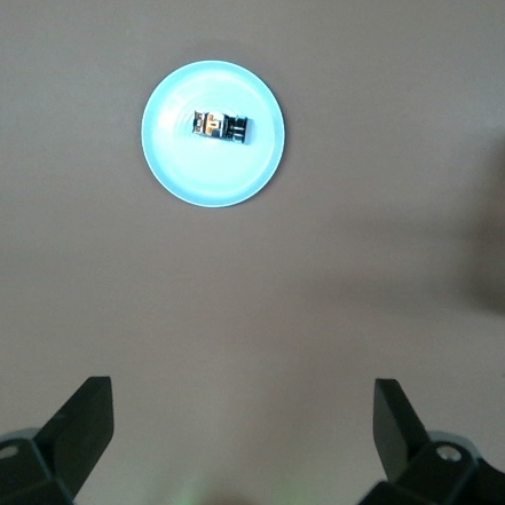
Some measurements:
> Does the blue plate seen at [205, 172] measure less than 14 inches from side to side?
yes
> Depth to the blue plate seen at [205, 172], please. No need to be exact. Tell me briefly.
From the viewpoint of this photo, the blue plate seen at [205, 172] is 59 centimeters away.
